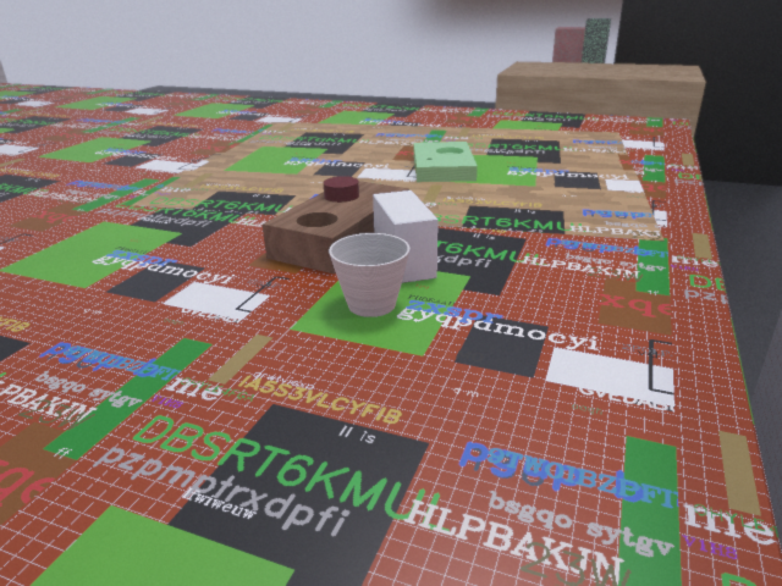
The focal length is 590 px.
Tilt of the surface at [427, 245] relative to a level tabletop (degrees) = 90
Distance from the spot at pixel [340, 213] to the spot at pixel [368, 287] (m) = 0.136
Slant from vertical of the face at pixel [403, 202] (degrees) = 90
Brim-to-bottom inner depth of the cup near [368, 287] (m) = 0.043
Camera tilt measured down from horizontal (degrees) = 28
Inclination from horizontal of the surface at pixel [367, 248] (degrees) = 77
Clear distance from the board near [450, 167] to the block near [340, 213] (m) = 0.110
